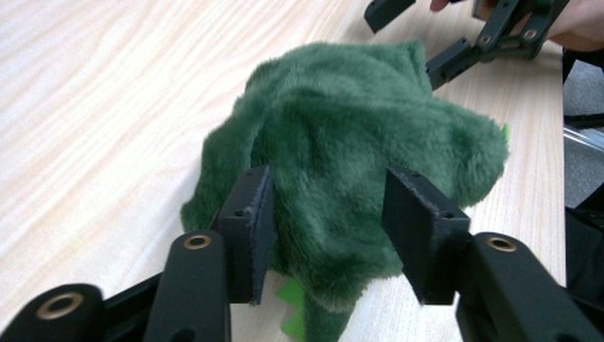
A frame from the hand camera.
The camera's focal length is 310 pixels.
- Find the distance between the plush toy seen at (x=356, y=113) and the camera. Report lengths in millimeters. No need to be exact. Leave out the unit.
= 126
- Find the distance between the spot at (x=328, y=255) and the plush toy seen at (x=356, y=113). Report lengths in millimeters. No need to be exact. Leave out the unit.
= 58
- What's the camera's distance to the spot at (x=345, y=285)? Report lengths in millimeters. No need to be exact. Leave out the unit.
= 102
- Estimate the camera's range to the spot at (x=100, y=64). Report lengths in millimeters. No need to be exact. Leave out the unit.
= 229
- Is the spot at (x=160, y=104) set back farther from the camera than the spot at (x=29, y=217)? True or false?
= True.
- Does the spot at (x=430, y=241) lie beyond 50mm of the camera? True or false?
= True.
